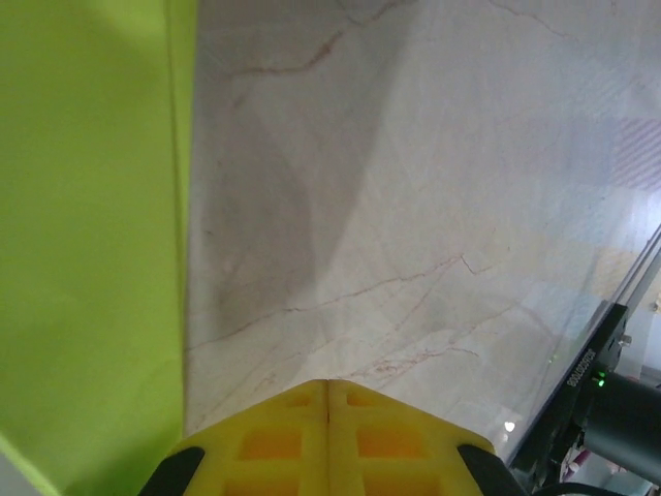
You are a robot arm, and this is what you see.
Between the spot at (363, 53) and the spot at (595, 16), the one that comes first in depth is the spot at (363, 53).
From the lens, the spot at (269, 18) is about 74 mm away.
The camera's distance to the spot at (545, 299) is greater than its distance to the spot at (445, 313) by 76 mm.
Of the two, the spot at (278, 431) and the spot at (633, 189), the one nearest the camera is the spot at (278, 431).
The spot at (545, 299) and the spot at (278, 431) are 200 mm apart.
